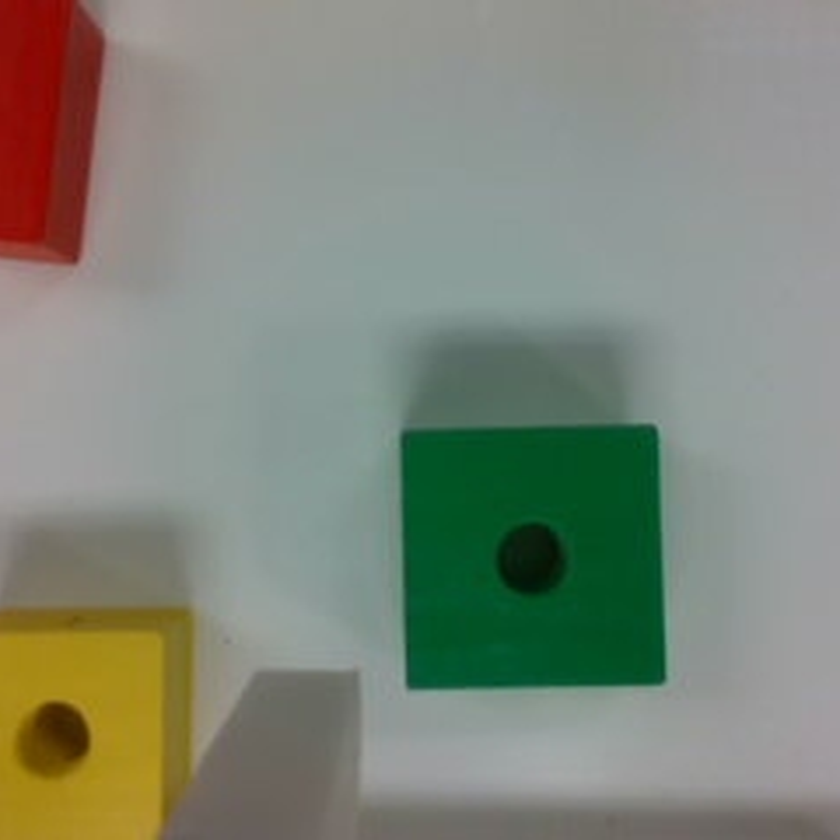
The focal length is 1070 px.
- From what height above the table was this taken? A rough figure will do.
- roughly 11 inches
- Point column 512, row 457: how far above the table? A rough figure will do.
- roughly 1 inch
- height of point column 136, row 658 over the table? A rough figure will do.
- roughly 1 inch
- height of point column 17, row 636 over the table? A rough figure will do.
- roughly 1 inch
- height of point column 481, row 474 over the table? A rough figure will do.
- roughly 1 inch
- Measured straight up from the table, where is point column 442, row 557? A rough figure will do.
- roughly 1 inch
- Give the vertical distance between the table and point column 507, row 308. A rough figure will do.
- roughly 0 inches
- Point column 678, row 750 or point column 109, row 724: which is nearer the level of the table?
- point column 678, row 750
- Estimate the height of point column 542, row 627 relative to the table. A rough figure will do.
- roughly 1 inch
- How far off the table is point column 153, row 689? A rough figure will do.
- roughly 1 inch
